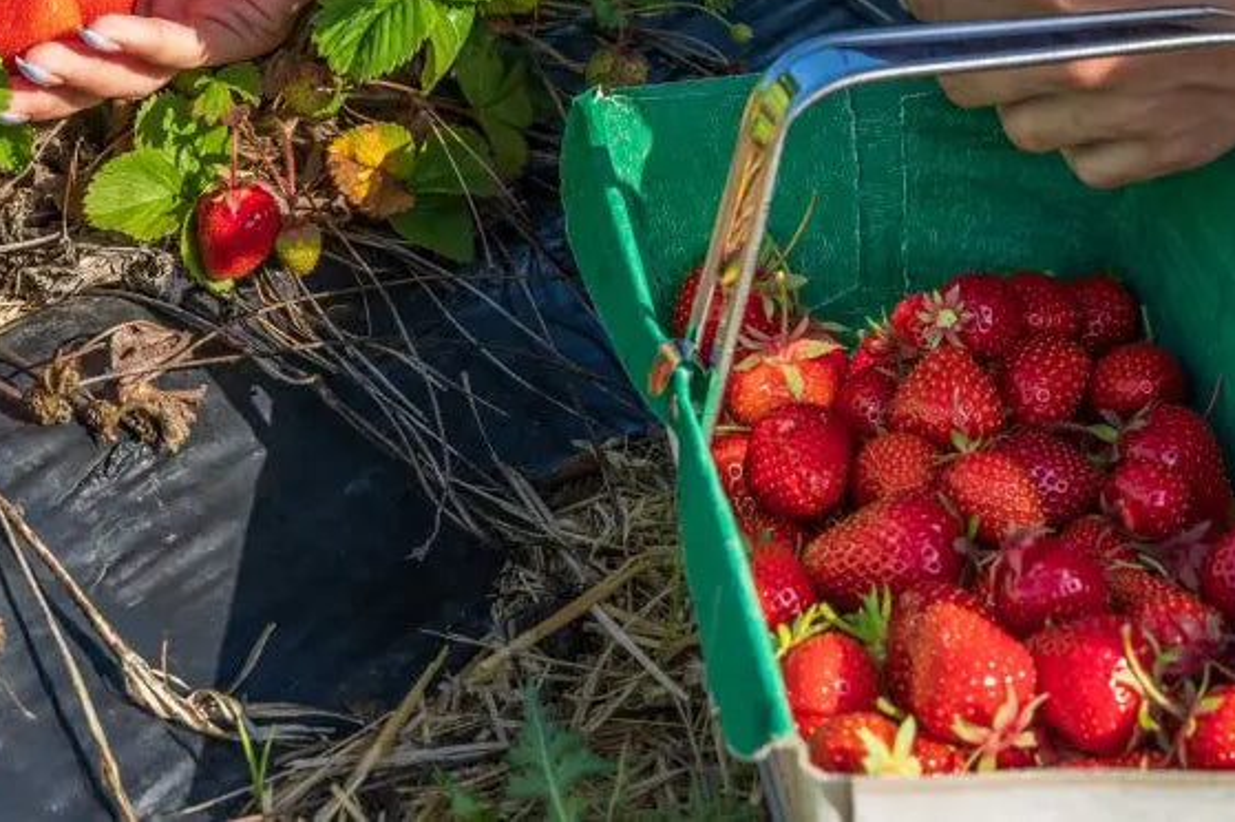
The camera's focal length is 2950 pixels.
range to the ripe red strawberry @ 884,549	79.2 cm
the strawberry with green calyx @ 822,670 distance from the ripe red strawberry @ 884,549	5.4 cm
the strawberry with green calyx @ 822,670 compared to the spot at 1119,219, nearer	the strawberry with green calyx @ 822,670
camera-to-spot at 553,546 distance	89.4 cm
the spot at 217,54 to the spot at 553,546 straight line	19.4 cm
the spot at 226,87 observed depth	95.1 cm
the spot at 217,54 z distance from camera	95.2 cm
